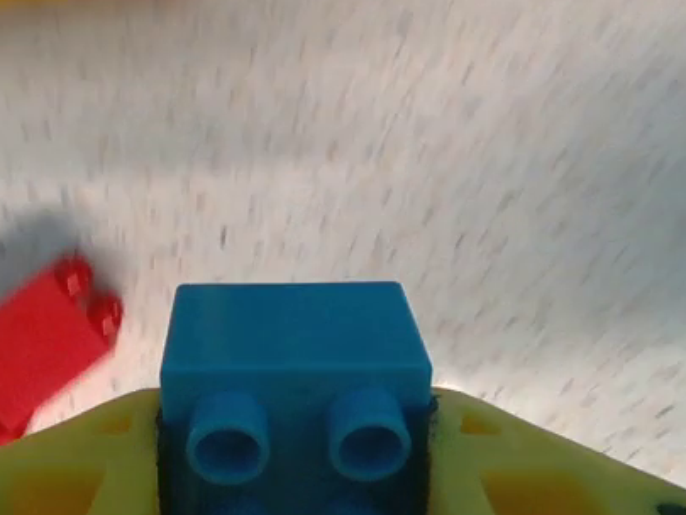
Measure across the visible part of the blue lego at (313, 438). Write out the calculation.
Actual span ≈ 3.1 cm
Edge pixels: (160, 438), (425, 438)
Apparent span = 425 - 160 = 265 px
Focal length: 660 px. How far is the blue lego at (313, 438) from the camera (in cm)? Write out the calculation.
Distance = focal length × actual span / apparent span = 660 × 3.1 / 265 = 7.7 cm
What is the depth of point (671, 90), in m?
0.248
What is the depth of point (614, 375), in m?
0.254
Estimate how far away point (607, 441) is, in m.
0.256
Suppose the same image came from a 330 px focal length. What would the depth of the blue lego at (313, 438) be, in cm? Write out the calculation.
Distance = focal length × actual span / apparent span = 330 × 3.1 / 265 = 3.9 cm
